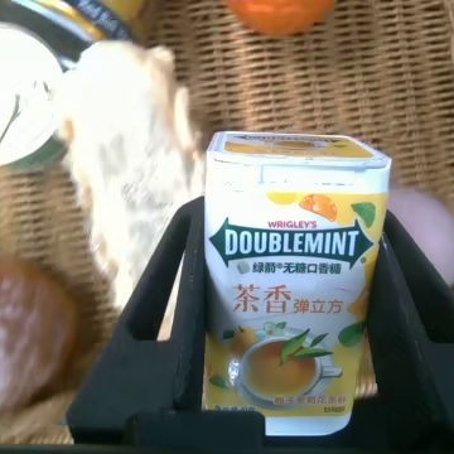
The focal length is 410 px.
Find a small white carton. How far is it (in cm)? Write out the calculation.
Pixel: (289, 264)
Edge pixels: (210, 281), (370, 288)
Apparent size = √((370 - 210)² + (288 - 281)²) = 160 px
Physical size ≈ 4.3 cm
Distance = focal length · physical size / apparent size = 410 · 4.3 / 160 = 11.0 cm
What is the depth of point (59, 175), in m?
0.230
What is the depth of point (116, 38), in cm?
18.4
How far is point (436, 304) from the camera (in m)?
0.099
